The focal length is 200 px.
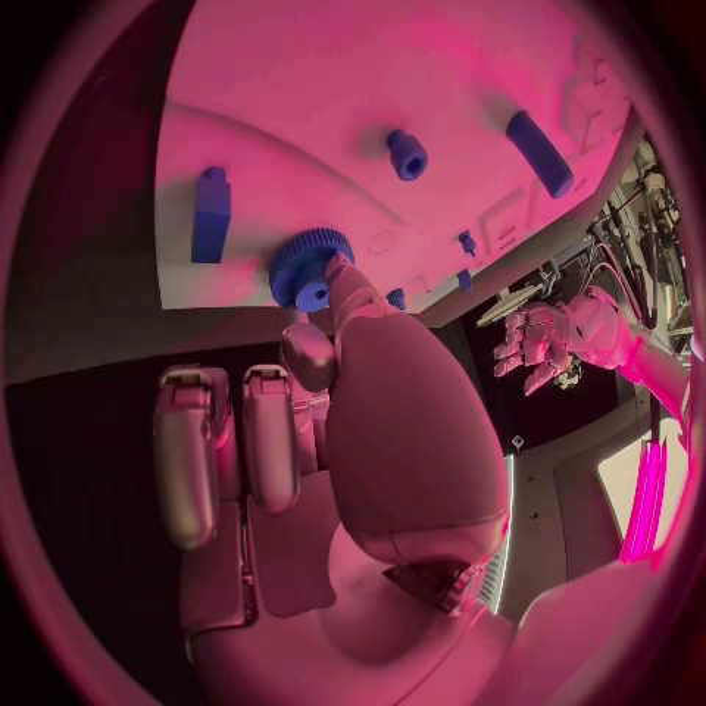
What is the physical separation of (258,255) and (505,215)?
21.5 centimetres

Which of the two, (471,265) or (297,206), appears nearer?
(297,206)

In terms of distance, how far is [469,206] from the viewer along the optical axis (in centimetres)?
12.9

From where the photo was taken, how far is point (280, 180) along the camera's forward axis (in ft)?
0.234

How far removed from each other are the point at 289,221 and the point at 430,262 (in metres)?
0.162

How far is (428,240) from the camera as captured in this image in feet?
0.518

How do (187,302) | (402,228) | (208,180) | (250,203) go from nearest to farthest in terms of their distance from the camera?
1. (208,180)
2. (250,203)
3. (187,302)
4. (402,228)

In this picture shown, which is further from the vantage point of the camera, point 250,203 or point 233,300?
point 233,300

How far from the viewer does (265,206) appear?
3.16 inches

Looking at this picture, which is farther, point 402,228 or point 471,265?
point 471,265

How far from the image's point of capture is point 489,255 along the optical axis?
0.758ft

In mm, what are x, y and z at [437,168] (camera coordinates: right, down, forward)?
(48, -79, 82)

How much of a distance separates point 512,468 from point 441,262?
2.858 metres

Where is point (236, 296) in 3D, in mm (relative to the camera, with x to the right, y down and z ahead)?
(-80, -33, 127)

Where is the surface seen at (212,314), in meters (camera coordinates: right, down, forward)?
(-0.105, -0.024, 0.133)

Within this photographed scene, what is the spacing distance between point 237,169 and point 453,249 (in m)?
0.209

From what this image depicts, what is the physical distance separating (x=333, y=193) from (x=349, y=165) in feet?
0.071

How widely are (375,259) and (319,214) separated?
0.074 metres

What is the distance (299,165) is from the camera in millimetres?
69

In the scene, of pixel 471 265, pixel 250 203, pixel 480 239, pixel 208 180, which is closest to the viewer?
pixel 208 180

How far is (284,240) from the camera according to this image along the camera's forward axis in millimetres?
104

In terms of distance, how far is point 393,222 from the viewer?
12.5 centimetres

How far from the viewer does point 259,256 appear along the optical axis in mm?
106
